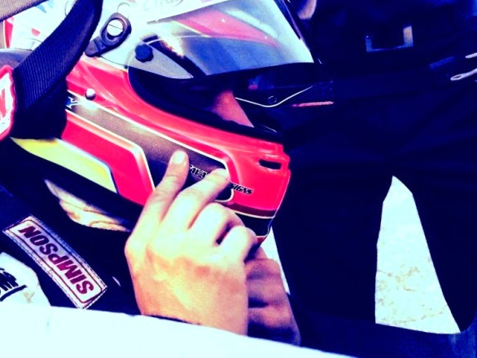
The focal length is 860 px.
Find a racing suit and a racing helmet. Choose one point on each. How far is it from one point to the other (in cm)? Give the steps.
Racing suit: at (13, 245), depth ≈ 84.5 cm
Racing helmet: at (175, 86), depth ≈ 97.0 cm
Offset in the image plane ≈ 22.8 cm
Depth offset = 97.0 - 84.5 = 12.5 cm
Total distance = sqrt(offset in the image plane^2 + depth offset^2) = sqrt(22.8^2 + 12.5^2) = 26.0 cm
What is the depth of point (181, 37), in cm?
94.4
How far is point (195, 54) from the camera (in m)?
0.940
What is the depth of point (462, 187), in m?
1.100
